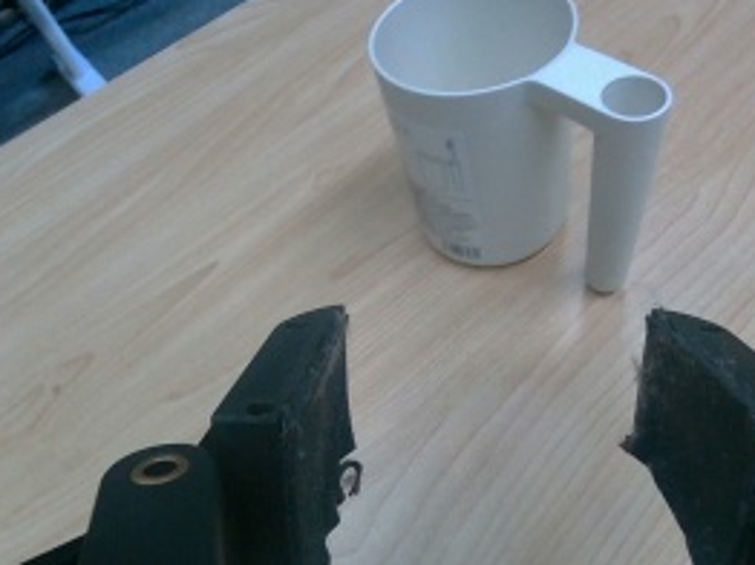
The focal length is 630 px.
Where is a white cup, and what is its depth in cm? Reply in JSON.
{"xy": [485, 145], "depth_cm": 22.0}
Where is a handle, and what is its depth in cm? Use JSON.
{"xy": [592, 87], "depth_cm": 19.5}
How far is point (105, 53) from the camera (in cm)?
153.9
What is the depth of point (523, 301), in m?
0.27
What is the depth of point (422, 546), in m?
0.23
